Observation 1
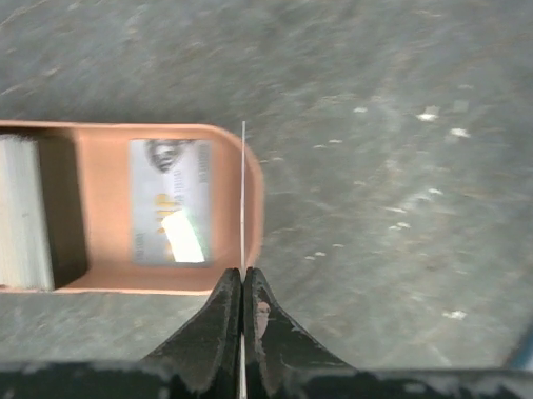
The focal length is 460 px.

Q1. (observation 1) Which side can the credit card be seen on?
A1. left

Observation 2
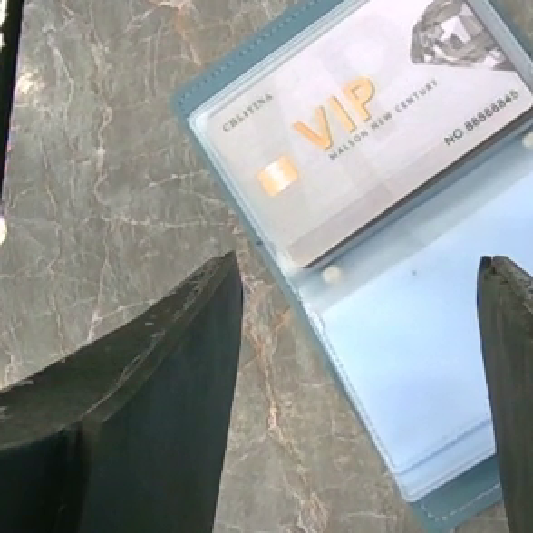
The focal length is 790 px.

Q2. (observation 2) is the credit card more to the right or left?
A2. right

